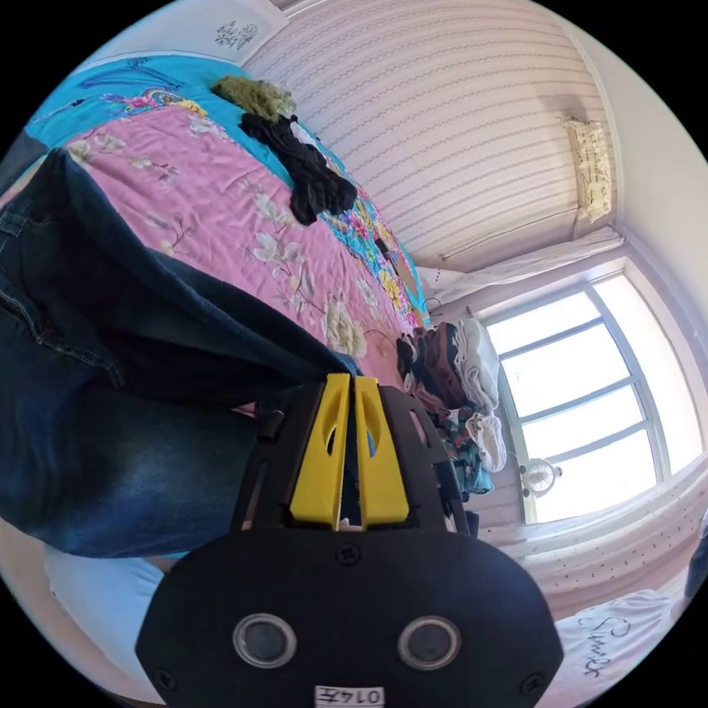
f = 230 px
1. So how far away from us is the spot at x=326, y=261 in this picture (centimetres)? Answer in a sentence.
The range from the camera to the spot at x=326, y=261 is 60.6 centimetres.
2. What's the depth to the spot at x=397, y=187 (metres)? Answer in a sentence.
The spot at x=397, y=187 lies at roughly 1.474 metres from the camera.
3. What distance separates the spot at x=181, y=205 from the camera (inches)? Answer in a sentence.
Measured from the camera, the spot at x=181, y=205 is 10.5 inches away.
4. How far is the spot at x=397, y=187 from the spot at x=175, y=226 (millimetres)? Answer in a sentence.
A string stretched from the spot at x=397, y=187 to the spot at x=175, y=226 would measure 1722 millimetres.
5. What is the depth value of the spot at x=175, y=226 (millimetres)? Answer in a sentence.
The z-distance from the camera to the spot at x=175, y=226 is 251 millimetres.
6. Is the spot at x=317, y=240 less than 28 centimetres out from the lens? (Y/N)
N
